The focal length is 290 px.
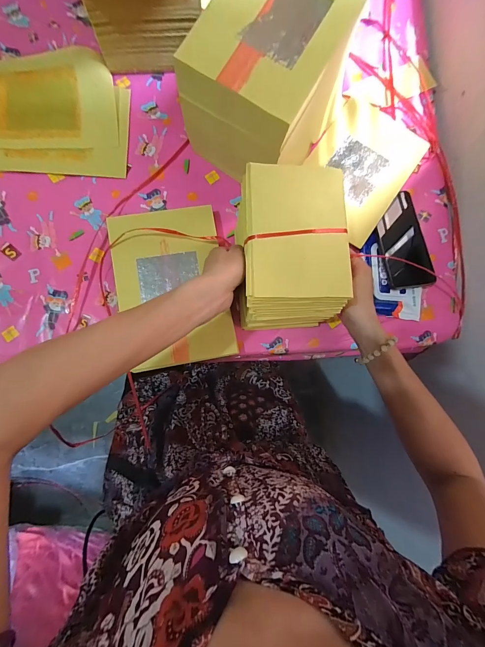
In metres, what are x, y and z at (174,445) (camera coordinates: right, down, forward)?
(-0.106, 0.192, 0.458)

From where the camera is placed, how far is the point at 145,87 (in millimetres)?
492

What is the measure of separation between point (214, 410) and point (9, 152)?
1.722 ft

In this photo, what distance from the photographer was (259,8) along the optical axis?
347 millimetres

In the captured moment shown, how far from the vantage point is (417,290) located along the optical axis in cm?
47.1

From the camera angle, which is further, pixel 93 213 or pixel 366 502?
pixel 366 502

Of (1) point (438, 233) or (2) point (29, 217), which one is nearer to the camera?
(2) point (29, 217)

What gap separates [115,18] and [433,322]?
2.163ft

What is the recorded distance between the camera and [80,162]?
46.9cm

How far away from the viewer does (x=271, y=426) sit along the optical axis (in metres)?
0.48

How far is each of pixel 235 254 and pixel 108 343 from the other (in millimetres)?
174

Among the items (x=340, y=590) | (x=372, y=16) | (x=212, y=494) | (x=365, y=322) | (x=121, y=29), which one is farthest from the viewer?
(x=372, y=16)

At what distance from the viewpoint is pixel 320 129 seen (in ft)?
1.65

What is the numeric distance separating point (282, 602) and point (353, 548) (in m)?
0.07

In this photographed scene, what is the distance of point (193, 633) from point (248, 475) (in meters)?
0.14

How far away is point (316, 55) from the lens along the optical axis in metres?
0.35

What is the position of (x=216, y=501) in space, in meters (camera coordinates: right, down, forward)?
(-0.021, 0.148, 0.243)

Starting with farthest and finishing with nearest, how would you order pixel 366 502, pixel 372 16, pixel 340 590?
pixel 366 502 > pixel 372 16 > pixel 340 590

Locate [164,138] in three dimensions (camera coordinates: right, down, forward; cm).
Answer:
(-13.0, -30.9, 48.8)

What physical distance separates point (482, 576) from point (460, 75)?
0.69 m

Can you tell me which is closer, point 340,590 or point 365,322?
point 340,590

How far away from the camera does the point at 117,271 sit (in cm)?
43.1

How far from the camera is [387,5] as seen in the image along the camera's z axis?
0.53m
